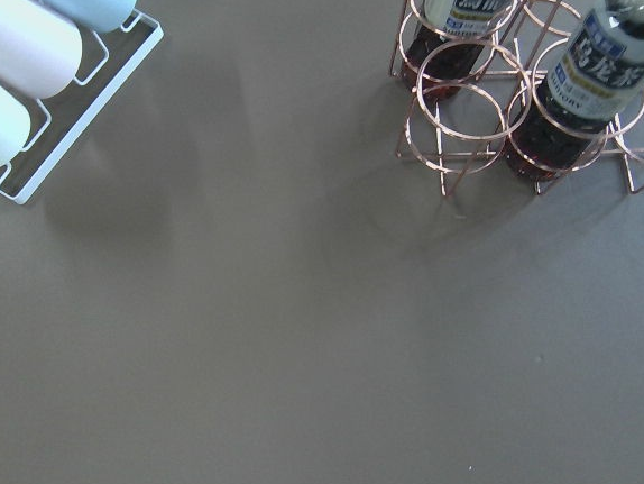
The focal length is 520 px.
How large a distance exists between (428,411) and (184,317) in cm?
22.4

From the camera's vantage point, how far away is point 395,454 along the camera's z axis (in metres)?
0.42

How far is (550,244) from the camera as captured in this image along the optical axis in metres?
0.48

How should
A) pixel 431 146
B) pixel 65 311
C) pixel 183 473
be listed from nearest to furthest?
1. pixel 183 473
2. pixel 65 311
3. pixel 431 146

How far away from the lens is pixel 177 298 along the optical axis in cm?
46.4

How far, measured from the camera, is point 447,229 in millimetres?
484

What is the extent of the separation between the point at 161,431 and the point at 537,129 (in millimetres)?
402

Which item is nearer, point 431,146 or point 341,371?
point 341,371

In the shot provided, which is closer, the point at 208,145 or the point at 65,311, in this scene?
the point at 65,311

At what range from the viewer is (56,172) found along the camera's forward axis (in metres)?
0.50

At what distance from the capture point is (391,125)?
51.8 centimetres

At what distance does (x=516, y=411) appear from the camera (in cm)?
43.4

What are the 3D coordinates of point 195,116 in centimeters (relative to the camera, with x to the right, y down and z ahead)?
(-12.6, -12.5, 52.2)

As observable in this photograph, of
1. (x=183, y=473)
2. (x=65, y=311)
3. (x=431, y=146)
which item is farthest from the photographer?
(x=431, y=146)

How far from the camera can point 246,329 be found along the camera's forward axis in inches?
17.94

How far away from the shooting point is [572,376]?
0.44 m

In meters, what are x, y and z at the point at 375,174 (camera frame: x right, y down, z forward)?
(0.051, -0.064, 0.502)

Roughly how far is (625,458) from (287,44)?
1.613 feet

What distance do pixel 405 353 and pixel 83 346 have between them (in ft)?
0.92

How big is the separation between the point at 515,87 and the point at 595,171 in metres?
0.11

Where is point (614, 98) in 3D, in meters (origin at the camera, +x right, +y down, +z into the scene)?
(0.208, -0.102, 0.376)

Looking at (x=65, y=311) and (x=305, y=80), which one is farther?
(x=305, y=80)

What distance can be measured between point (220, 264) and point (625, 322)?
14.22 inches
